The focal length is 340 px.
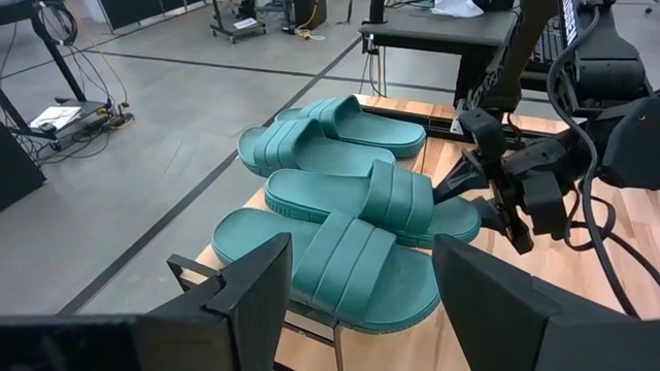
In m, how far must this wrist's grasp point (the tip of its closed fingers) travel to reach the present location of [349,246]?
0.219

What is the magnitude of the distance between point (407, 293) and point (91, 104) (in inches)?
136.17

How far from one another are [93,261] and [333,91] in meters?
2.269

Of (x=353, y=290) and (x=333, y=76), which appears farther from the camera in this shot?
(x=333, y=76)

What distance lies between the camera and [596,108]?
32.8 cm

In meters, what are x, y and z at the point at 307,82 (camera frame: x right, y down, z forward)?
(-0.248, -1.050, 3.290)

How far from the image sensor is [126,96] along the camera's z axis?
128.96 inches

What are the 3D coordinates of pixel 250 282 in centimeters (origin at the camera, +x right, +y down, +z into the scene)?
(-1.7, 2.0, 7.0)

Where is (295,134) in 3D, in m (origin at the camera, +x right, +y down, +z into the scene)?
(-0.054, -0.080, 0.485)

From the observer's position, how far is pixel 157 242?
1.797 m

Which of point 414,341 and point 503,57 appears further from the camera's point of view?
point 503,57

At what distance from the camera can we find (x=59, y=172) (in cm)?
235.3

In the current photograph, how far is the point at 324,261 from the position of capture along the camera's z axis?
313 mm

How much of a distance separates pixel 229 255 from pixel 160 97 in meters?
3.393

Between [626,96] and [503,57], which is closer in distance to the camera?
[626,96]

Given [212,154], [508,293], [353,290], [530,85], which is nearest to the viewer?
[508,293]

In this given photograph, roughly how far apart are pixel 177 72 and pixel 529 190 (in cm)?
407.8

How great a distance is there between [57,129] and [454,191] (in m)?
3.204

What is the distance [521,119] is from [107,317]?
1037 mm

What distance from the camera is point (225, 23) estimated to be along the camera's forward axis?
455.4 cm

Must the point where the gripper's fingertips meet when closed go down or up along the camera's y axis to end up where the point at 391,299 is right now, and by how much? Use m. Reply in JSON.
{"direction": "down", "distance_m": 0.093}

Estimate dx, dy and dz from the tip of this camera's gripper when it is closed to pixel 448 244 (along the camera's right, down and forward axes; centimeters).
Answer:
(2.2, -0.3, -1.5)

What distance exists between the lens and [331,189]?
0.429 meters

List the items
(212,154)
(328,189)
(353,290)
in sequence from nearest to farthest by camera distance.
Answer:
(353,290) → (328,189) → (212,154)

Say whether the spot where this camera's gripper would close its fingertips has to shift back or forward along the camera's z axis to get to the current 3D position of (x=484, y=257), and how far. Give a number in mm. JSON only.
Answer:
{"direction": "back", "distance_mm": 24}

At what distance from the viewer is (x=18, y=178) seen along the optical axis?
82.38 inches

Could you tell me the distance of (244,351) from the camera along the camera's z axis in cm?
6.6
